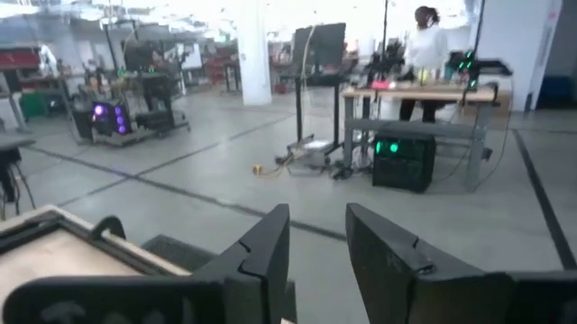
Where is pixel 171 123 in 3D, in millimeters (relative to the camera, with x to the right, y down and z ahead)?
(-1897, -636, 4698)

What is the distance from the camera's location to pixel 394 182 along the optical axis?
2590 millimetres

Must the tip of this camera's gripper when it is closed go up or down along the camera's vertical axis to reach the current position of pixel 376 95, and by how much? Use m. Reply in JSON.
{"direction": "up", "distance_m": 0.624}

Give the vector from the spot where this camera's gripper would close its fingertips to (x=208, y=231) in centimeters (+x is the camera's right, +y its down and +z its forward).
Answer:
(-60.3, 48.3, 203.0)

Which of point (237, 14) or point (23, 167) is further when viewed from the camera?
point (237, 14)

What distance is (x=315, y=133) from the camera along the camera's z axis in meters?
3.958

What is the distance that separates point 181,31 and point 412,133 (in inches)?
187.64

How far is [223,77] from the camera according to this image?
6.202 metres

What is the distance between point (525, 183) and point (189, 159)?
3464 mm

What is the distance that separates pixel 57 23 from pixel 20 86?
4.118ft

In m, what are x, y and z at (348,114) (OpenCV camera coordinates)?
(0.569, -0.471, 2.845)

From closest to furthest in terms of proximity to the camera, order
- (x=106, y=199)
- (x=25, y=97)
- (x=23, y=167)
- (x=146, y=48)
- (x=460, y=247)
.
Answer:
(x=460, y=247)
(x=106, y=199)
(x=23, y=167)
(x=146, y=48)
(x=25, y=97)

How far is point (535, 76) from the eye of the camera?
4725mm

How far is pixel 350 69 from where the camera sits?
3002mm

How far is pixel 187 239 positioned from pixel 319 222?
94.9 cm

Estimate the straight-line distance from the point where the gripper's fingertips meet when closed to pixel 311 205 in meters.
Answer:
2.345

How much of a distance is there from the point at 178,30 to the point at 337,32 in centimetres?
368.5

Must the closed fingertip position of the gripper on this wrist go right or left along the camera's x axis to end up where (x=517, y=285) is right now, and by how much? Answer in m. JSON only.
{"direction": "right", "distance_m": 0.017}

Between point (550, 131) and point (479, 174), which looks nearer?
point (479, 174)

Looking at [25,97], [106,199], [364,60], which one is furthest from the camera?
[25,97]

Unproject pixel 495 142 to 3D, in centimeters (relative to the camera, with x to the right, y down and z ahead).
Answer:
(252.0, -25.3, 356.1)

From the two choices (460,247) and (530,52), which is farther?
(530,52)

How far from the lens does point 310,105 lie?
5495 millimetres

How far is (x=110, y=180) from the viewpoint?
3120 mm

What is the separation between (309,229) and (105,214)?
1.723m

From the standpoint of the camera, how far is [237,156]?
3.611 meters

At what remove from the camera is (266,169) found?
3172 mm
